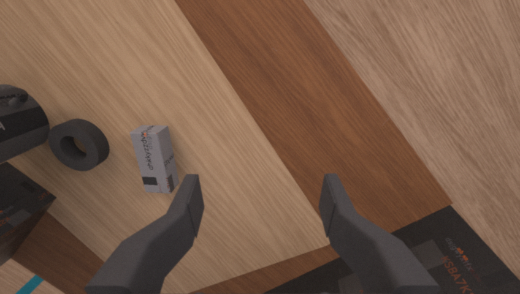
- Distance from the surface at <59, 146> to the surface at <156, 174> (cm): 12.1 centimetres
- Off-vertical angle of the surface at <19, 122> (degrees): 1 deg
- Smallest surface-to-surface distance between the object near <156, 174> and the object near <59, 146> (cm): 5.0 centimetres
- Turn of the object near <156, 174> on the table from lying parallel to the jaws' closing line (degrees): 89 deg
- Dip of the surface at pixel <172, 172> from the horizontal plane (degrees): 90 deg
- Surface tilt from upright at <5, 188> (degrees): 0 deg
